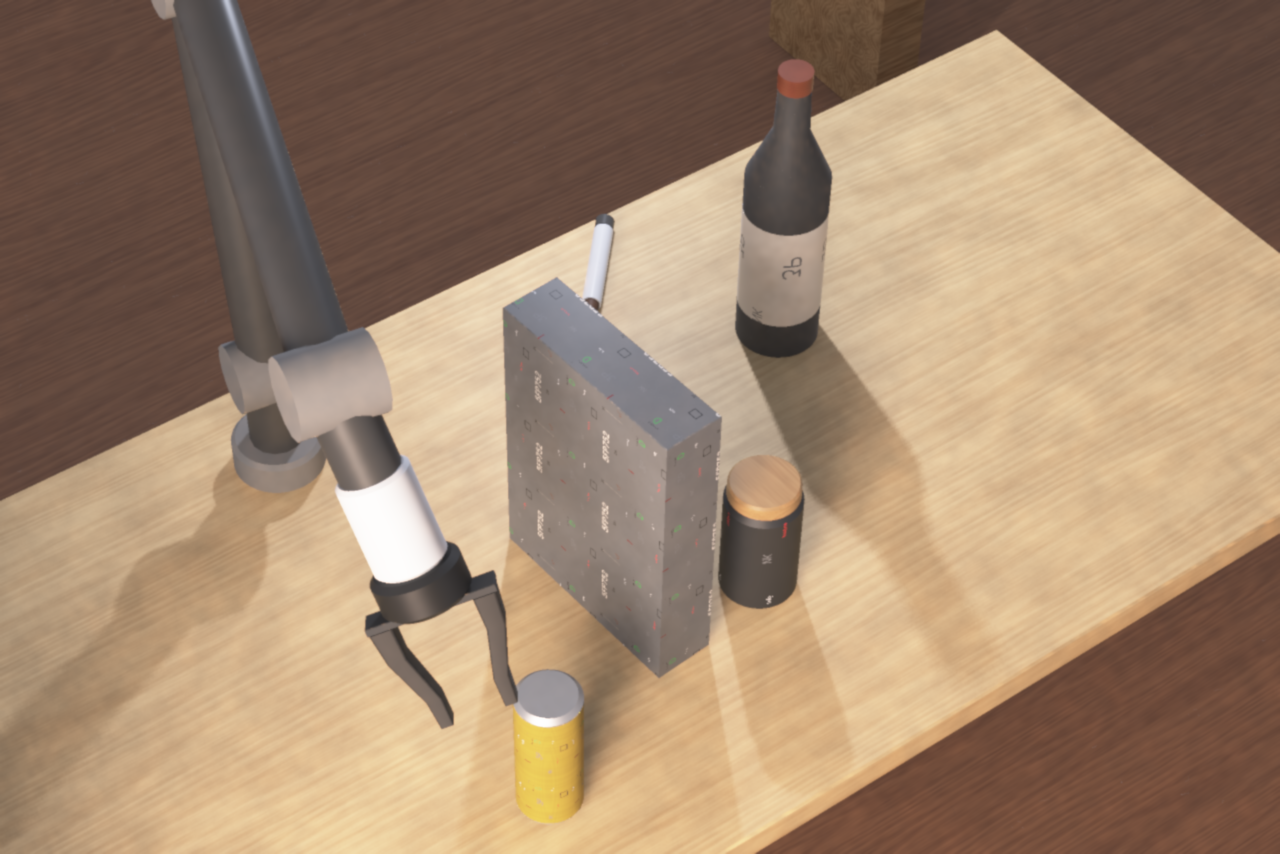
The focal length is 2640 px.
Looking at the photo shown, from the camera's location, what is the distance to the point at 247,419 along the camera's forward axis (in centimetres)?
223.8

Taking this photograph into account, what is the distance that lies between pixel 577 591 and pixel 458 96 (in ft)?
5.04

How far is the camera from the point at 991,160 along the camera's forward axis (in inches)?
101.17

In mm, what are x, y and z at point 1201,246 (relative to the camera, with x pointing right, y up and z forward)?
(530, 170, 2491)

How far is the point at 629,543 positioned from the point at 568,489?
75 mm

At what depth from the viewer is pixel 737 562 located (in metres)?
2.14

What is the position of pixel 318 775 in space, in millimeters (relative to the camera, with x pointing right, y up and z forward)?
(-251, -272, 2063)

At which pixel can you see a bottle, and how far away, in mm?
(784, 226), 2264 mm

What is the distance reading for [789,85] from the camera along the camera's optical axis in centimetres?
218.1

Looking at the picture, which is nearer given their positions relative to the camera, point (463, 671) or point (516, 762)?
point (516, 762)

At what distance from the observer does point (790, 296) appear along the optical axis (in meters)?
2.33

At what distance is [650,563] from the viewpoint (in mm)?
2043

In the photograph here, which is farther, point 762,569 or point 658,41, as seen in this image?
point 658,41

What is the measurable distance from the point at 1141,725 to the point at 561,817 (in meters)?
1.05

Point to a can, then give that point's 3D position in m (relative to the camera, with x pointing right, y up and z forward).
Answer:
(549,746), at (-0.067, -0.237, 1.956)

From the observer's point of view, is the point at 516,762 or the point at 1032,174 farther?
the point at 1032,174

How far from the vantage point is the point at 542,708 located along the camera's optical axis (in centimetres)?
194.4

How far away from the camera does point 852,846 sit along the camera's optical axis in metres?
2.77

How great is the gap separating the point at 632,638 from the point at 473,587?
12.56 inches
